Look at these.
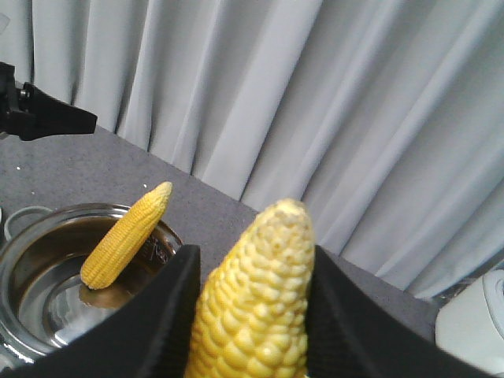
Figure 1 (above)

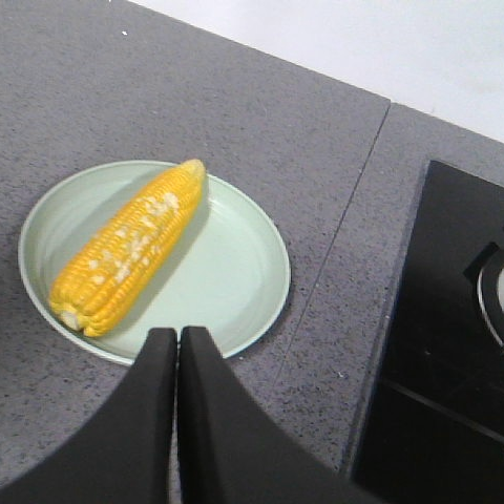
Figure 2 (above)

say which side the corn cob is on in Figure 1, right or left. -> Left.
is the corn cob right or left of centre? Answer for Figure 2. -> Left.
